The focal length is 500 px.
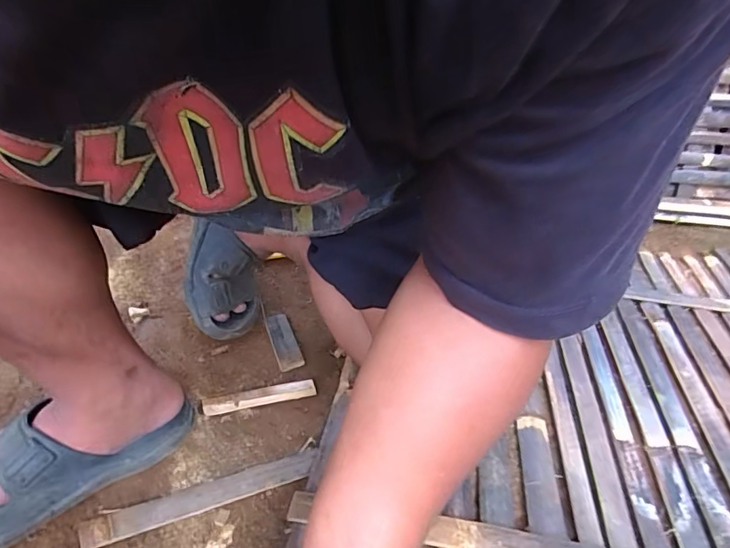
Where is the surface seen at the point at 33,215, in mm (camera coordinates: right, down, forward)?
(-222, -39, 337)

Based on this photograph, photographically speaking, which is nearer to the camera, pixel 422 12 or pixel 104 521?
pixel 422 12

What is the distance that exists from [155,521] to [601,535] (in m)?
0.42

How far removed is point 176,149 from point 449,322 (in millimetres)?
167

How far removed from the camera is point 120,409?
18.91 inches

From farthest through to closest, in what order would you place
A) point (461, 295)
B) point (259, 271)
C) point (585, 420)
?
point (259, 271)
point (585, 420)
point (461, 295)

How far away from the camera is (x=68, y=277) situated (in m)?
0.38

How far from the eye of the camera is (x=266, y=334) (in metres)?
0.71

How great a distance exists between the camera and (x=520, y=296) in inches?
9.78

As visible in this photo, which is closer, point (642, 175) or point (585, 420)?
point (642, 175)

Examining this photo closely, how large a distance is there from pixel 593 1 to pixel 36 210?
1.150ft

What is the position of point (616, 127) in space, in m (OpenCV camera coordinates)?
(0.090, -0.053, 0.181)

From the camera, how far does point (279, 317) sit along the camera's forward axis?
2.397 ft

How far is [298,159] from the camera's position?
0.21 m

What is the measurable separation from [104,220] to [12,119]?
0.810 feet

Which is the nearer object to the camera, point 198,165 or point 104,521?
point 198,165

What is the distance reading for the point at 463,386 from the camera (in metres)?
0.28

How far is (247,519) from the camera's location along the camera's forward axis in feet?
1.60

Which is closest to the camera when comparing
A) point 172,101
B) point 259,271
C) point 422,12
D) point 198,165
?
point 422,12

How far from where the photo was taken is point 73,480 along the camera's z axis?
0.47m

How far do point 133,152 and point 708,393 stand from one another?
0.72 metres

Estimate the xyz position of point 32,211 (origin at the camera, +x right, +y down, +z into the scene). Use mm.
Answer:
(-222, -42, 336)

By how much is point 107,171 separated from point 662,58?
0.21 meters
